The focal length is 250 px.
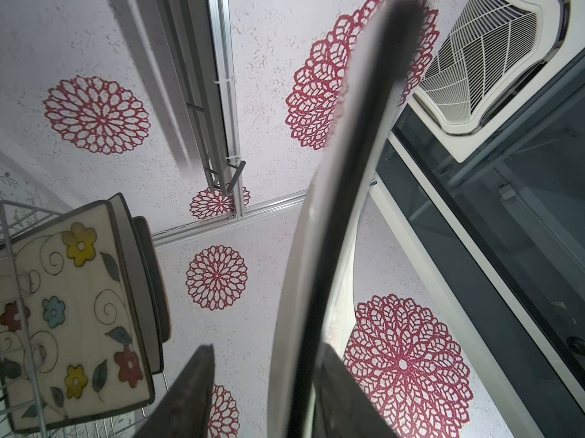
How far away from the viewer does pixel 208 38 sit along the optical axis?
1.224ft

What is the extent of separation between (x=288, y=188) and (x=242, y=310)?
42.6 centimetres

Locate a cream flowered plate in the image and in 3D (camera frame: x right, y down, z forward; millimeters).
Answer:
(67, 322), at (-267, 115, 262)

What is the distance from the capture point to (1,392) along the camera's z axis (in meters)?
0.262

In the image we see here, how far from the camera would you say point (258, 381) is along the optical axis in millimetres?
706

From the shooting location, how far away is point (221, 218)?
2.900 ft

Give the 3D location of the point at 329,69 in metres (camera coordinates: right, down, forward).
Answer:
(0.077, -0.308, 0.551)

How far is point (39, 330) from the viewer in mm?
265

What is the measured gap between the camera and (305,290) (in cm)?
7.8

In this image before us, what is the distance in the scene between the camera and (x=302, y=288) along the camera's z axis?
0.261ft

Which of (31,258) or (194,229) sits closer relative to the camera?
(31,258)

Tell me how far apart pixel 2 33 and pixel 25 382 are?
0.432 metres

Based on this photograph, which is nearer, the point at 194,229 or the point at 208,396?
the point at 208,396

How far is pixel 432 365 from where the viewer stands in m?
0.785

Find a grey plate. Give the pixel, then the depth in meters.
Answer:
(137, 273), 0.272 meters

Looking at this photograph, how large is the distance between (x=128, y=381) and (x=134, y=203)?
538 millimetres

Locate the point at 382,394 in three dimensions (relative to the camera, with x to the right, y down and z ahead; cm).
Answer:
(25.0, 46.8, 73.9)

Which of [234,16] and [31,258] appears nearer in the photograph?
[31,258]

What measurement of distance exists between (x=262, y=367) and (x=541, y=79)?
1917 millimetres
